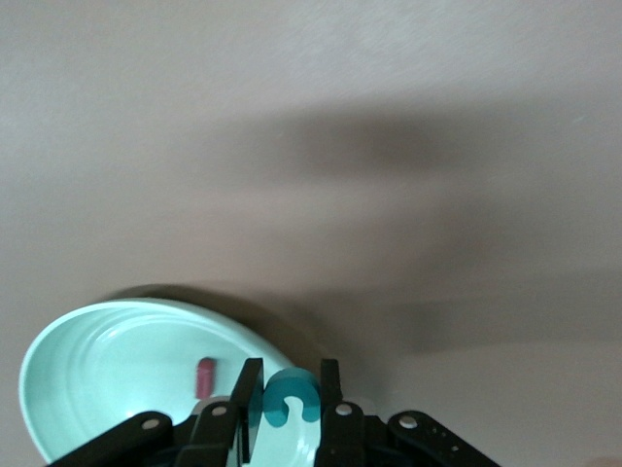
**30 centimeters — is point (397, 341) closer than that to the camera? Reply YES or NO.**
YES

**am i right that point (577, 50) is further from camera than point (592, 445)
Reply YES or NO.**
NO

**Point (333, 246) is how far from the camera? I need it in cm. Round it.**
18

**checking depth order, point (507, 159) or point (236, 216) nearer the camera?**
point (507, 159)

**Quick sanity check: point (128, 250) more than 40 centimeters out from the camera? Reply YES or NO.**
NO

